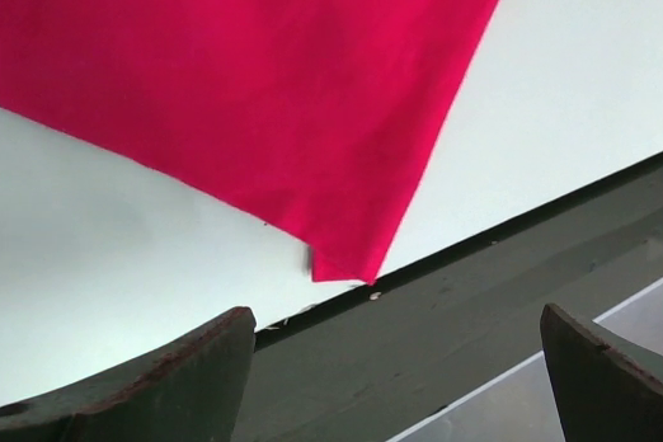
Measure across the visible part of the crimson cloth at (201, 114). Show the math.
True size ≈ 13.9 cm
Edge pixels: (19, 114), (445, 114)
Apparent size = 445 − 19 = 426 px
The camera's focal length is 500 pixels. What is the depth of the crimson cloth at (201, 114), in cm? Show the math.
Distance = focal length × true size / apparent size = 500 × 13.9 / 426 = 16.3 cm
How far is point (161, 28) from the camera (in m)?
0.136
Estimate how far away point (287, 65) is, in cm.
16.1
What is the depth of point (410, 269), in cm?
25.1
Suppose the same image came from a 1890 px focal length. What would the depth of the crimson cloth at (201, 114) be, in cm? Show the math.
Distance = focal length × true size / apparent size = 1890 × 13.9 / 426 = 61.7 cm
